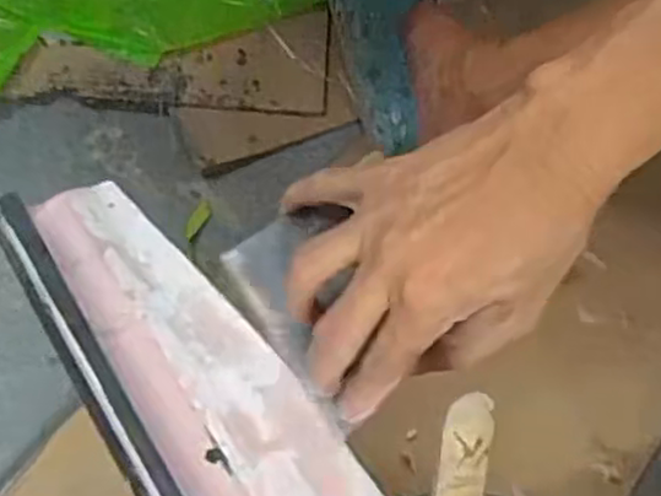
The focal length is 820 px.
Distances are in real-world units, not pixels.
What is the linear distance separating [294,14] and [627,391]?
1.362 ft

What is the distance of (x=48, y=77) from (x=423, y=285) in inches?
19.04

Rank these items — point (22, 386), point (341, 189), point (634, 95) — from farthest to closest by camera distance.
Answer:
point (22, 386)
point (341, 189)
point (634, 95)

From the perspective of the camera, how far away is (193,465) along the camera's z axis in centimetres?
36.3

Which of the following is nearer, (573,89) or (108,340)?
(573,89)

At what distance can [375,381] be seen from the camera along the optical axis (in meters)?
0.35

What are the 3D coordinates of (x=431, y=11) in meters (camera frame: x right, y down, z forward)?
(0.079, -0.185, 0.634)

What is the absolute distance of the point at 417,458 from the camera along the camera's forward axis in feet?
1.95

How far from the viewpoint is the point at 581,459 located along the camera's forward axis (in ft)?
2.00

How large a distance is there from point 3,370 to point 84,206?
26.2 centimetres

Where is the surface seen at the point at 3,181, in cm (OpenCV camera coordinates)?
(-27.1, -5.5, 66.1)

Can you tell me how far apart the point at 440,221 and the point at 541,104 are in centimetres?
6.2

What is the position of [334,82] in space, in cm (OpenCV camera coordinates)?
(0.3, -14.5, 71.2)

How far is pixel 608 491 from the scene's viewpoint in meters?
0.60

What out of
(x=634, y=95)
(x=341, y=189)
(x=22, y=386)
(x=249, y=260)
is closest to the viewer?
(x=634, y=95)

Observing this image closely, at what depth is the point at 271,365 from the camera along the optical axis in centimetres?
40.6

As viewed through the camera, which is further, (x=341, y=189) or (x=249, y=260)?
(x=249, y=260)

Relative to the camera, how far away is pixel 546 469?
0.60 m

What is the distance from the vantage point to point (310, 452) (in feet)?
1.27

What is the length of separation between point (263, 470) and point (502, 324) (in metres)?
0.12

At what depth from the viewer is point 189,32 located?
706 mm

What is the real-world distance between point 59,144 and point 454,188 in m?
0.44

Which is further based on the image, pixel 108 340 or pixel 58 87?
pixel 58 87
